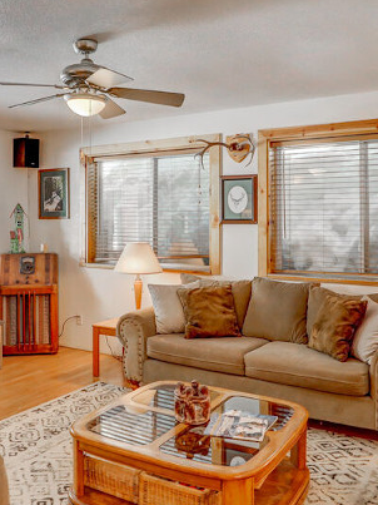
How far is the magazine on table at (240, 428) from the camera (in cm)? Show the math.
Edge pixels: (210, 420), (269, 429)
Physical size ≈ 30.3 cm
Apparent size = √((269 - 210)² + (429 - 420)²) = 60 px
Focal length ≈ 510 px
Distance = focal length · physical size / apparent size = 510 · 30.3 / 60 = 257.6 cm
